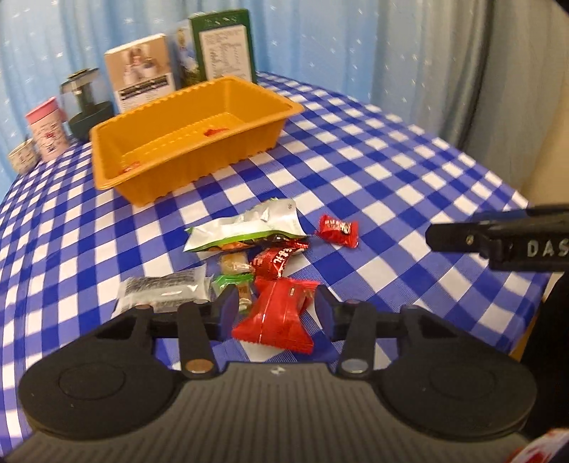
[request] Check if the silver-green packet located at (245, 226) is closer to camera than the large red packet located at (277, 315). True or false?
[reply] false
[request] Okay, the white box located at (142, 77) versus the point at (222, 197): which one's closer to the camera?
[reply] point at (222, 197)
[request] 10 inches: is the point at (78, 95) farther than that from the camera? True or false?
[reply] true
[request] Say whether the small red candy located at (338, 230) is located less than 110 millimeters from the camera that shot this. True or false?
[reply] false
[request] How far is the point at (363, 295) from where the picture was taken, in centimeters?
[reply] 20.1
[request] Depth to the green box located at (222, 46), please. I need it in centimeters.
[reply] 42.2
